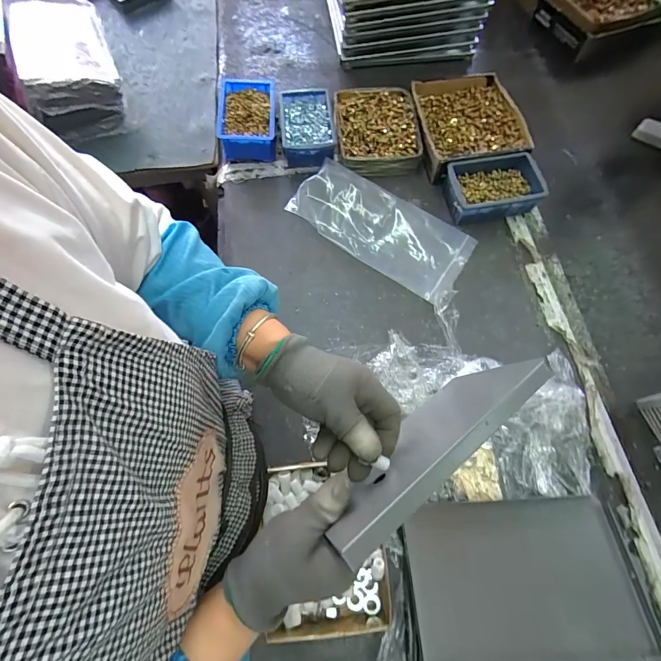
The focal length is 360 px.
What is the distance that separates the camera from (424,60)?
0.767 metres

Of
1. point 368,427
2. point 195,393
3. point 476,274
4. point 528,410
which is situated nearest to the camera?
point 195,393

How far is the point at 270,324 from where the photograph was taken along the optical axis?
0.332 metres

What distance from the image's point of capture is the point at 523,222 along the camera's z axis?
634mm

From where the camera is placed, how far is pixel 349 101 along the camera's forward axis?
673 millimetres

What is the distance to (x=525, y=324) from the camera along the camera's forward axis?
1.849 ft

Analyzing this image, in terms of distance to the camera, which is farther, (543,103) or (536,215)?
(543,103)

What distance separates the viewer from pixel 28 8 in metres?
0.690

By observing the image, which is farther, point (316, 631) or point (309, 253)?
point (309, 253)

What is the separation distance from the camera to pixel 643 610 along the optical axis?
0.388 metres

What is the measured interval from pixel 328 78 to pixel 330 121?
0.649ft

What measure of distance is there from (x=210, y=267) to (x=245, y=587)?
270 millimetres

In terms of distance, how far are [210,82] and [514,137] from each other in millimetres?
625

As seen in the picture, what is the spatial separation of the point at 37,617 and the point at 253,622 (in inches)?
6.88

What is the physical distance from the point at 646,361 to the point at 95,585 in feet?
2.308

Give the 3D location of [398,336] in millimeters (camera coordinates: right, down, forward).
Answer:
(93, 7, 494)

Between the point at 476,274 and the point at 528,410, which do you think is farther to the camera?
the point at 476,274

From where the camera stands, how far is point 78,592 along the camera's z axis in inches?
6.52

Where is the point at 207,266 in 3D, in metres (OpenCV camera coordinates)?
(-0.120, -0.063, 0.340)

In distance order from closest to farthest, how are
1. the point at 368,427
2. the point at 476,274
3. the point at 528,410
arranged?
the point at 368,427
the point at 528,410
the point at 476,274

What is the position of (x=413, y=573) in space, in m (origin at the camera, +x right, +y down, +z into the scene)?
(0.095, 0.277, 0.416)

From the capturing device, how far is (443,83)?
0.679 m

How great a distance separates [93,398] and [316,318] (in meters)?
0.389
